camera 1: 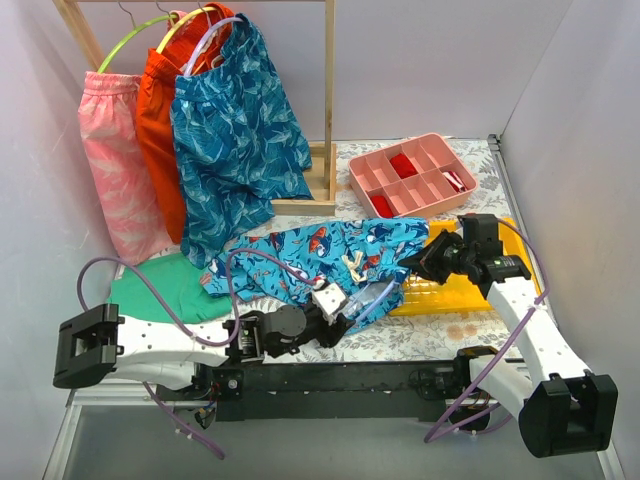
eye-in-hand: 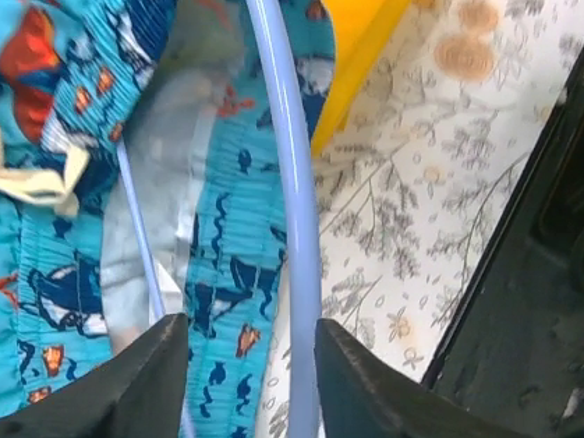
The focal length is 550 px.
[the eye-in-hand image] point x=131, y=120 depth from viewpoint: 24.6 cm
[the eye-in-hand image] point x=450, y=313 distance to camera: 28.9 cm
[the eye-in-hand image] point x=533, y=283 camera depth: 30.2 cm
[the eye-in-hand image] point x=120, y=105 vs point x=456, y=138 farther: Point x=456, y=138
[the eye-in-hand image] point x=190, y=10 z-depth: 21.8 cm
